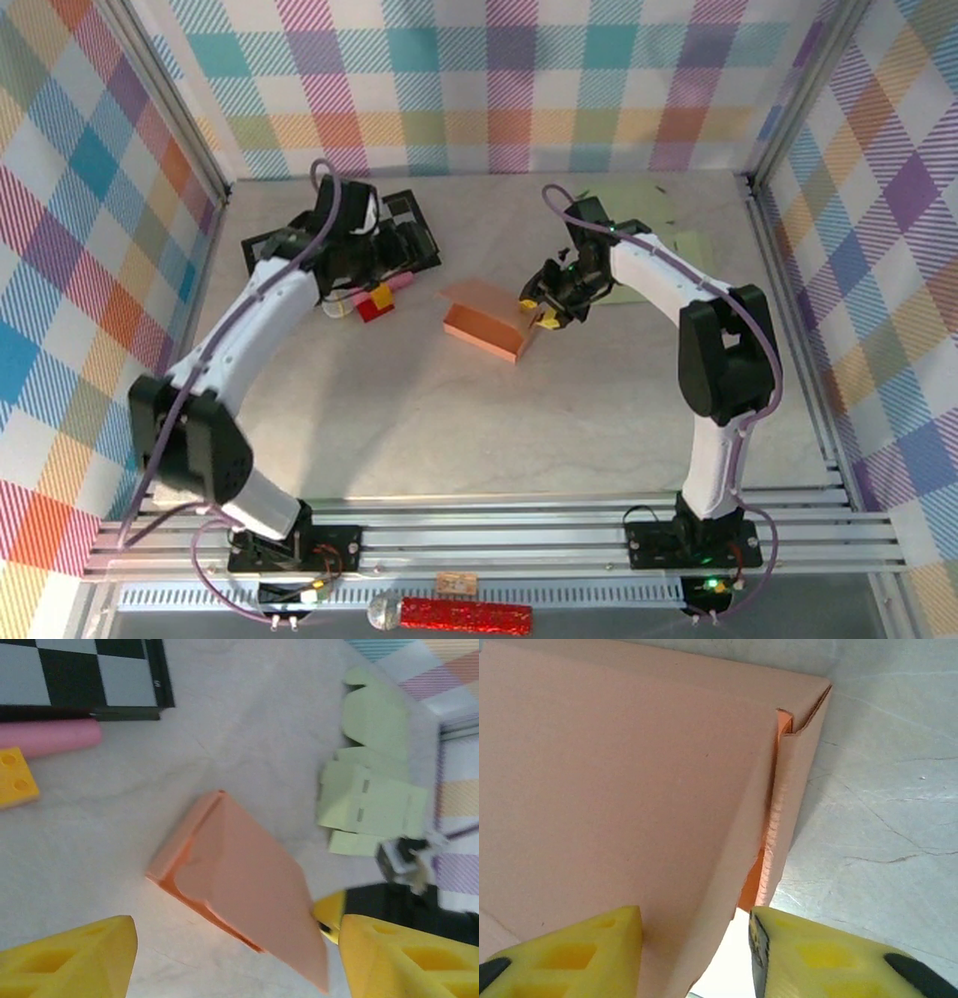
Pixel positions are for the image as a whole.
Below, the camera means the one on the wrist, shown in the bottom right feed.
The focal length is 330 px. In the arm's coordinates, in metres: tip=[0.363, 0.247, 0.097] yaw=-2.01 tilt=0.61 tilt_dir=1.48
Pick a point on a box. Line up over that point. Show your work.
Box: pixel (620, 792)
Where the gripper would land: (694, 923)
Offset right in the picture ~ -0.037 m
Offset up in the picture ~ 0.023 m
Picture right, in the arm's axes = (cos(yaw), sin(yaw)) = (cos(-2.01), sin(-2.01)) = (-0.425, -0.905)
Picture up, in the arm's axes = (-sin(yaw), cos(yaw)) = (0.905, -0.425)
Move = offset right * picture right + offset up * picture up = -0.037 * (-0.425, -0.905) + 0.023 * (0.905, -0.425) = (0.037, 0.024) m
Goal = tip + move = (0.363, 0.247) + (0.037, 0.024) = (0.400, 0.271) m
Length of the move = sqrt(0.037**2 + 0.024**2) = 0.044 m
Lined up before moving (within 0.02 m)? 0.044 >= 0.02, so no
